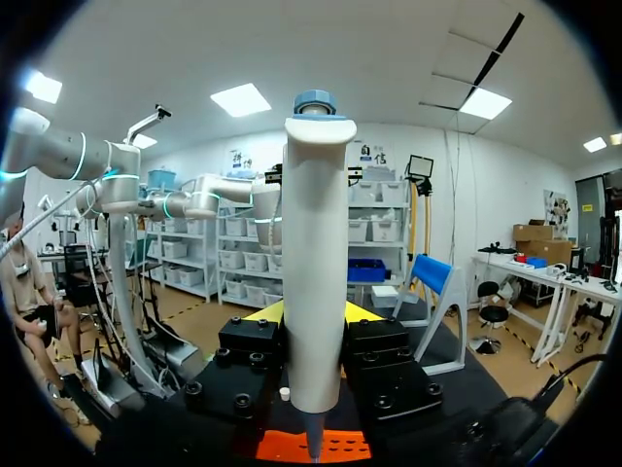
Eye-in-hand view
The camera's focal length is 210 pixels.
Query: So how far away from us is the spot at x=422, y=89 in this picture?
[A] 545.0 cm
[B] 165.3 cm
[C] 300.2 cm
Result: [B]
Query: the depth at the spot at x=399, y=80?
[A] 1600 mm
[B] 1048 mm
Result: [A]
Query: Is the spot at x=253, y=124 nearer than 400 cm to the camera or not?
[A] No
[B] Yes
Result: [B]
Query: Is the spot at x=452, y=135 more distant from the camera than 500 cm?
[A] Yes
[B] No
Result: [B]
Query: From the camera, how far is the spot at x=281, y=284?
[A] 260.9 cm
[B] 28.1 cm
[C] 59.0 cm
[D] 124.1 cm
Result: [A]
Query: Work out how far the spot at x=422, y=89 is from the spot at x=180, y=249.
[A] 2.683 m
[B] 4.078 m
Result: [B]
